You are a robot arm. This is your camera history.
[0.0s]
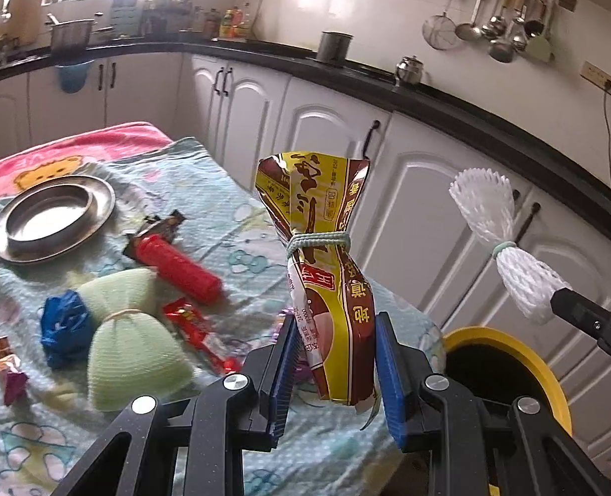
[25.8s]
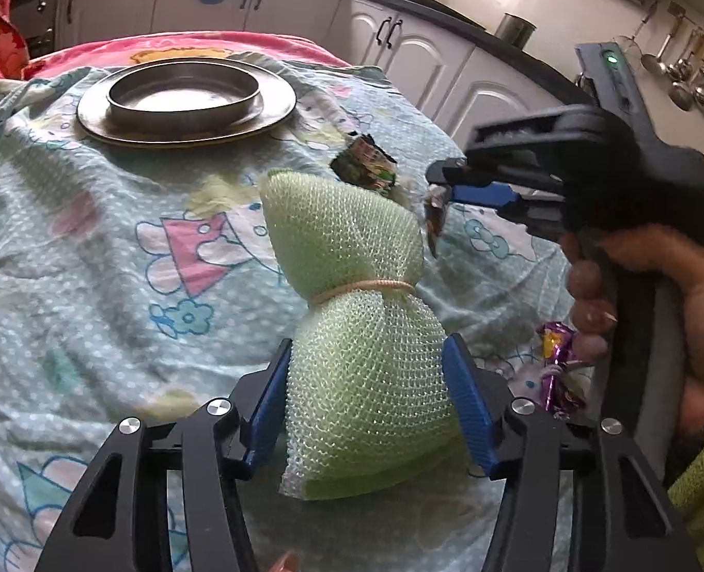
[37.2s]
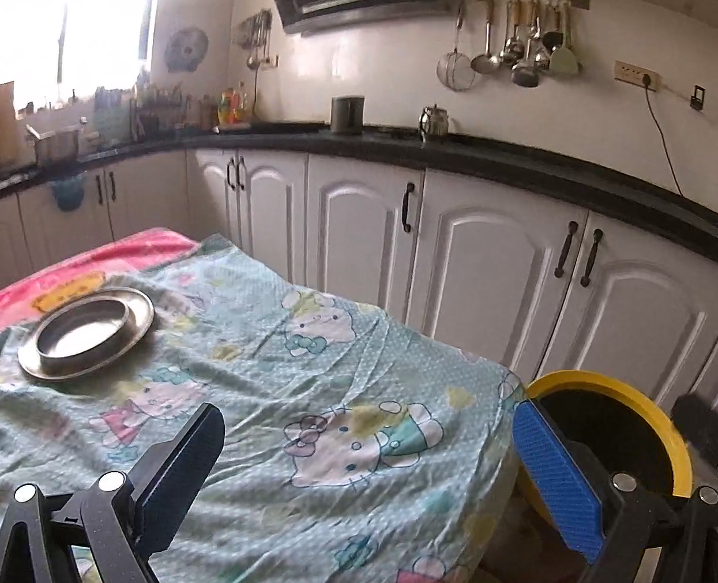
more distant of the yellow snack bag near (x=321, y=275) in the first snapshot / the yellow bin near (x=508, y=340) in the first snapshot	The yellow bin
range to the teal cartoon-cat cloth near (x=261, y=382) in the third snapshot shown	323 mm
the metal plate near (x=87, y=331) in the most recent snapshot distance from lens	355 mm
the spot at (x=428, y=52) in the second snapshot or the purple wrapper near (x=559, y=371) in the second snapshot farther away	The spot at (x=428, y=52) in the second snapshot
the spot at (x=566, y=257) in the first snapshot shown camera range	514 mm
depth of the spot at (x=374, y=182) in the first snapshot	832 mm
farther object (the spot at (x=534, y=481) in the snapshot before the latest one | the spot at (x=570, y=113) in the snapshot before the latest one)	The spot at (x=570, y=113) in the snapshot before the latest one
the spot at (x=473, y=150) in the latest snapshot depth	937 mm
